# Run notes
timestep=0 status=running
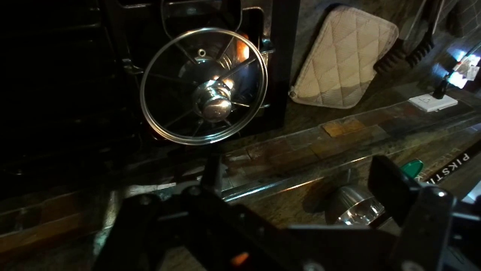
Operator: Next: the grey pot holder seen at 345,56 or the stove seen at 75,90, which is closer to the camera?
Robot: The stove
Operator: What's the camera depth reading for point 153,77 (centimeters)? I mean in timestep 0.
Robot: 38.8cm
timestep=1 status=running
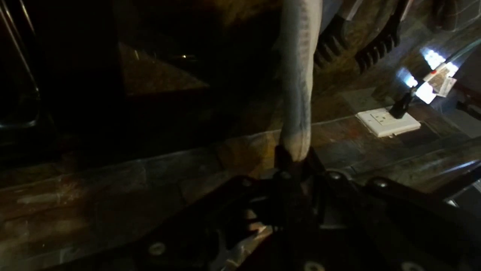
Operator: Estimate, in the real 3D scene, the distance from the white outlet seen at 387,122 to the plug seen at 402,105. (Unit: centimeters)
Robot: 4.7cm
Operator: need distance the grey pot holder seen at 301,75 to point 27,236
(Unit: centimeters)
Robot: 32.5cm
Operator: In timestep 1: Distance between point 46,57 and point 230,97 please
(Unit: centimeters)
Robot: 19.4cm
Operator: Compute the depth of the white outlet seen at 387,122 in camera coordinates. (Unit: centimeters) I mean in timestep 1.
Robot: 52.9cm
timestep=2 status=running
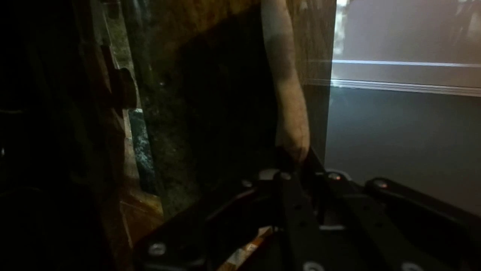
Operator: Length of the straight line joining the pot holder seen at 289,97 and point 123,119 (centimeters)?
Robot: 19.6cm
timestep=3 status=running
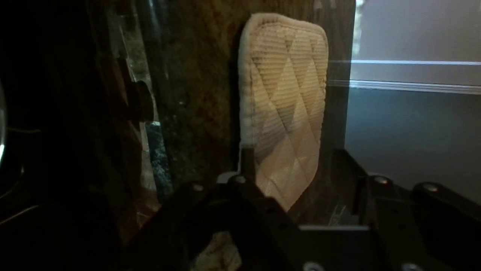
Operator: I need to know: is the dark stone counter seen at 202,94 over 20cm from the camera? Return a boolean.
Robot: False
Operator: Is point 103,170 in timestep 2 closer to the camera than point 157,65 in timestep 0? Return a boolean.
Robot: True
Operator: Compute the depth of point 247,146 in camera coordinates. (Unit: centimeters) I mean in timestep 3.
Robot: 18.7cm
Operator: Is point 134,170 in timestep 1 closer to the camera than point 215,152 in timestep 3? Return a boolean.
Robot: False
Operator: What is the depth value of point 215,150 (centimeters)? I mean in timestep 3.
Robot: 17.5cm
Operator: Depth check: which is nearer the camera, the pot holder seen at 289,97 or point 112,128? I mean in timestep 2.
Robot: The pot holder seen at 289,97
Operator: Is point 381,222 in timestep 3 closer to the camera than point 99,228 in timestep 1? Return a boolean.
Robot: True
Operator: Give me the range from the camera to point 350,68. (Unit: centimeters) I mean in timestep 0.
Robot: 57.2cm
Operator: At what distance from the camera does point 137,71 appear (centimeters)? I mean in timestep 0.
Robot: 38.0cm
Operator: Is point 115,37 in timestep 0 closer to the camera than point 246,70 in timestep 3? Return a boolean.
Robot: False
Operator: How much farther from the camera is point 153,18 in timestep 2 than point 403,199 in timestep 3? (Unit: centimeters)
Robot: 4.7cm
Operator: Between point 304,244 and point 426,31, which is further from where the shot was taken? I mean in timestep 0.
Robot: Point 426,31
